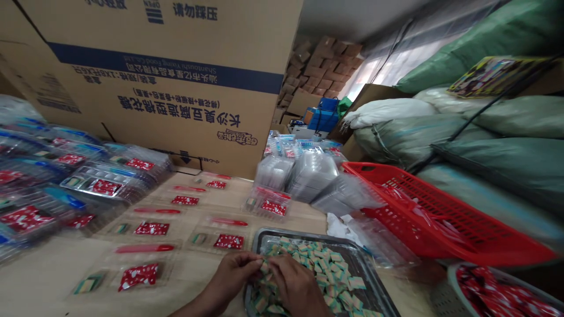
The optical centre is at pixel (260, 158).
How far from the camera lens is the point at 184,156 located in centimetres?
59.7

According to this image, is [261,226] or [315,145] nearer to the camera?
[261,226]

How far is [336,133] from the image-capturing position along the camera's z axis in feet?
4.845

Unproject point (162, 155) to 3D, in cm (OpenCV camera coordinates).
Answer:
(-35.5, -1.6, 50.8)

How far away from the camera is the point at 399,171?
683mm

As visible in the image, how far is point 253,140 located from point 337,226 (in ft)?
1.494

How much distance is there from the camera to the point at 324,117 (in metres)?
1.489

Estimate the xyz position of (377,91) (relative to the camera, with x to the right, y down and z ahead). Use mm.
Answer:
(864, -663, 1032)

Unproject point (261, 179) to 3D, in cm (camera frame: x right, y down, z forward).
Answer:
(0.4, 9.8, 50.4)

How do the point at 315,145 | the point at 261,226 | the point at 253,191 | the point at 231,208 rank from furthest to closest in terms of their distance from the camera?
the point at 315,145 > the point at 253,191 > the point at 231,208 > the point at 261,226

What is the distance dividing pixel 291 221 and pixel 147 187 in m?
0.494

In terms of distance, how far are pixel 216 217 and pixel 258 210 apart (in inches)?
5.12

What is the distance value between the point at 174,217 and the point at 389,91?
61.09 inches

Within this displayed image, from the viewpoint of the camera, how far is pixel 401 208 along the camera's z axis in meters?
0.407

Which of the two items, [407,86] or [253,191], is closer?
[253,191]

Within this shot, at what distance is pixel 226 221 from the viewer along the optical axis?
16.53 inches

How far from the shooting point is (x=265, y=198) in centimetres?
46.2

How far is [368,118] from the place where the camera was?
1.015 meters

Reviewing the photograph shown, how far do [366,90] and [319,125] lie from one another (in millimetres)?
548

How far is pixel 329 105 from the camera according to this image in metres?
1.559

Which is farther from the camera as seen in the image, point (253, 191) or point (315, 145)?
point (315, 145)

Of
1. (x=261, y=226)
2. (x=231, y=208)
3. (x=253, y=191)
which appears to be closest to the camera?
(x=261, y=226)

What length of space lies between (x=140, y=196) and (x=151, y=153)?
0.634ft
